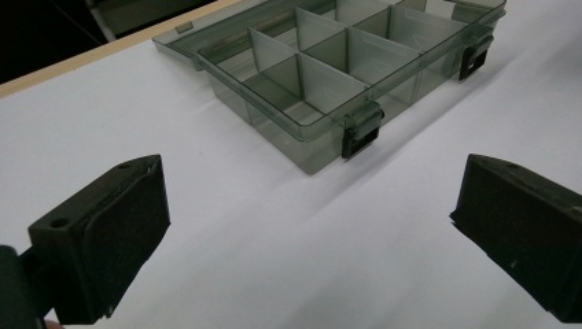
[INFO] depth to the point at (48,180) (centimetres): 21.1
[INFO] depth of the point at (50,177) (centimetres): 21.3
[INFO] viewer distance to the point at (371,278) (centimetres): 13.8
[INFO] estimated depth of the point at (80,118) (centimetres): 25.9
